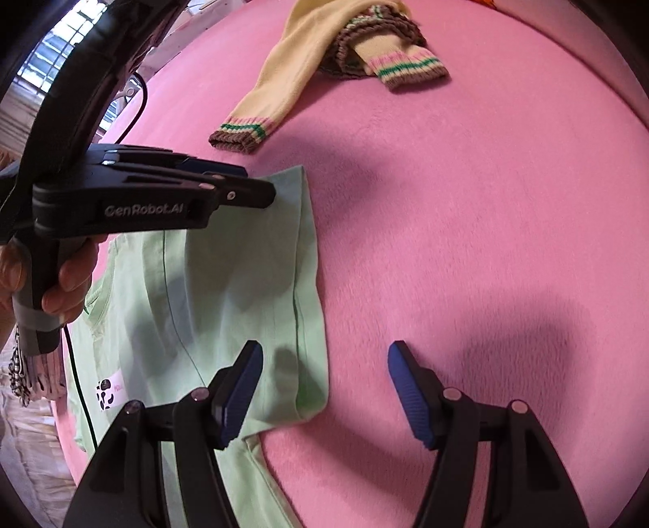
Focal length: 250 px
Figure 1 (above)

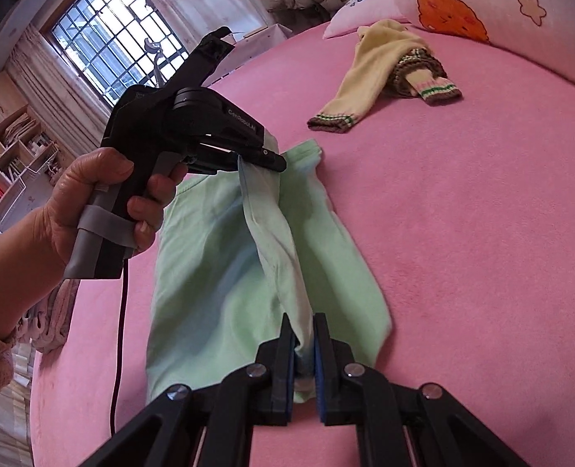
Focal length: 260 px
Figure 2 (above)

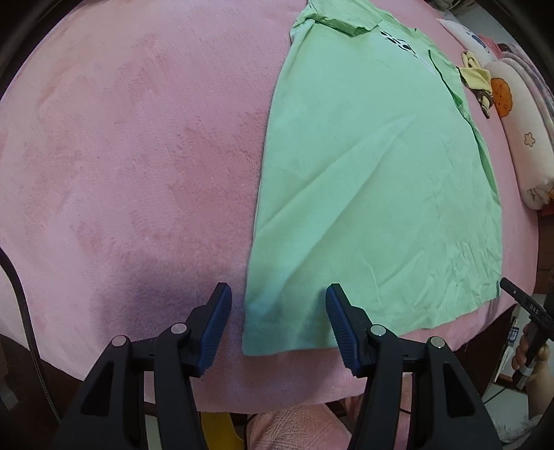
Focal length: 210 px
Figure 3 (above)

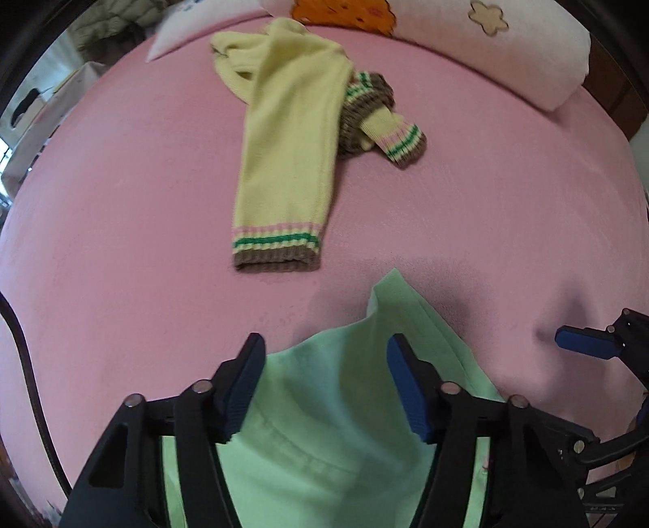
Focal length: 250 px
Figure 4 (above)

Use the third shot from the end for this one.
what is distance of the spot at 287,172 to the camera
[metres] About 0.273 m from the camera.
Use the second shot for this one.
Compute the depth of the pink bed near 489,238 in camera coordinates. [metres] That's 0.144 m.
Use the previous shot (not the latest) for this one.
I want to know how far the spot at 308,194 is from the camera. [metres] Its depth is about 0.139 m.
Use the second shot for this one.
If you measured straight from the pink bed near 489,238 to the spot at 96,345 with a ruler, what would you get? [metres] Straight line: 0.502 m.
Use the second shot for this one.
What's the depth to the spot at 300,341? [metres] About 0.103 m.
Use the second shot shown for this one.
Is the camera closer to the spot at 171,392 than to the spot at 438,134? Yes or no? Yes.
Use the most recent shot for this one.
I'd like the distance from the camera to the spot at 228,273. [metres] Somewhere near 0.187 m.
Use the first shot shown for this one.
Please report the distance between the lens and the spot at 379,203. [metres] Around 0.125 m.
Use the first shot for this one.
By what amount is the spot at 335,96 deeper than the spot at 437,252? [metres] Around 0.048 m, I think.
